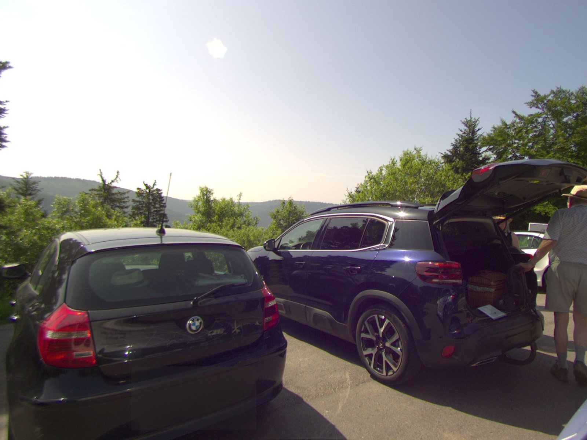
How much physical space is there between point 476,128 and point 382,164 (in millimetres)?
6359

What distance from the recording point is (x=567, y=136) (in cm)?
1857

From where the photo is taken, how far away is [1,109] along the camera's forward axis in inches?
357

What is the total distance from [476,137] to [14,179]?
91.8 feet

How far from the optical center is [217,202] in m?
20.0

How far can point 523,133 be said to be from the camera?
20.0 m

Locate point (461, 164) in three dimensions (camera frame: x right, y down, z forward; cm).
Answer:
(1043, -330, 2211)

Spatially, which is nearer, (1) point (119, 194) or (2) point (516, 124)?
(2) point (516, 124)

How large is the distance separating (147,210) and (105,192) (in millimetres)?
6445

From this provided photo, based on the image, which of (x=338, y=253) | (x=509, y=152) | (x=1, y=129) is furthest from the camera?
(x=509, y=152)

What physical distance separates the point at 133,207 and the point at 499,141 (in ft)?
172

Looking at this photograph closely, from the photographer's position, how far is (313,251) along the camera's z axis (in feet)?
14.3

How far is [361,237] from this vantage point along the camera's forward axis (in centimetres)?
441

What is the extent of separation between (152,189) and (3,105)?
175 ft

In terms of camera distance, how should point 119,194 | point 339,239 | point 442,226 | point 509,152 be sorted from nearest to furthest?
point 442,226, point 339,239, point 509,152, point 119,194

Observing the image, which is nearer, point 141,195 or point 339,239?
point 339,239

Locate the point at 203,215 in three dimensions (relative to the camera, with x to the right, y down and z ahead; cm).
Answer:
(-449, -20, 1858)

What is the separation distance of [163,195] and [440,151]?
158 ft

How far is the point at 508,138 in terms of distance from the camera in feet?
69.5

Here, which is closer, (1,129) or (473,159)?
(1,129)

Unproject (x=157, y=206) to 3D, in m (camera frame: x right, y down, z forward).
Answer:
(-22.86, -2.10, 62.62)

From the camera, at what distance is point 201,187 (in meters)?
18.2

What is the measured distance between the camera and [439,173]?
21573mm
